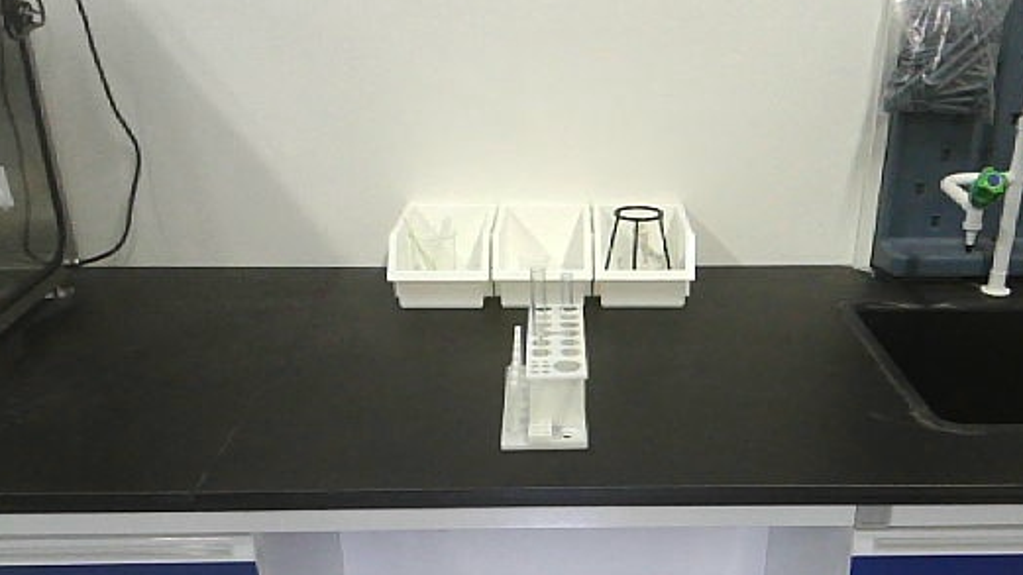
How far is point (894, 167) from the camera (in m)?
1.600
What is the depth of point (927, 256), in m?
1.600
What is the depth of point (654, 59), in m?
1.551
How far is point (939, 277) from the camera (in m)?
1.597
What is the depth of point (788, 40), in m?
1.548
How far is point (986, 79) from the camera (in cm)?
151.2
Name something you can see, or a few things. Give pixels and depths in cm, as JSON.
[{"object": "white lab faucet green knobs", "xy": [970, 199], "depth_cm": 133.8}, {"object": "white test tube rack", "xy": [546, 387], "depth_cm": 109.2}, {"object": "clear glass flask", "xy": [639, 244], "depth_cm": 160.3}, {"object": "clear glass beaker", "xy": [430, 244], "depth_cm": 162.6}, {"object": "black wire tripod stand", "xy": [637, 220], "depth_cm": 162.9}]
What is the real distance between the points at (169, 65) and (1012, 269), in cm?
141.0
